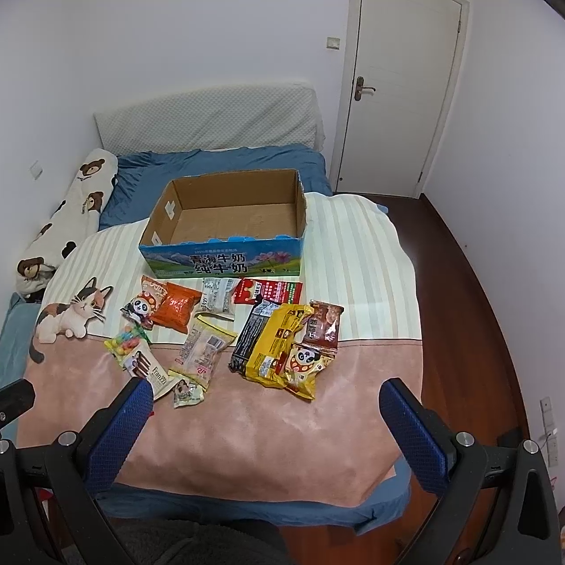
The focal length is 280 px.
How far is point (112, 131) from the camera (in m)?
1.486
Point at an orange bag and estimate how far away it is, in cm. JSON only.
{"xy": [174, 310], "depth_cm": 55.6}
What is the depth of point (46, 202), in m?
1.099
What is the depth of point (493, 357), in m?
1.296
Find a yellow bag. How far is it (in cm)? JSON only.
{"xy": [273, 347], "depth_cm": 49.0}
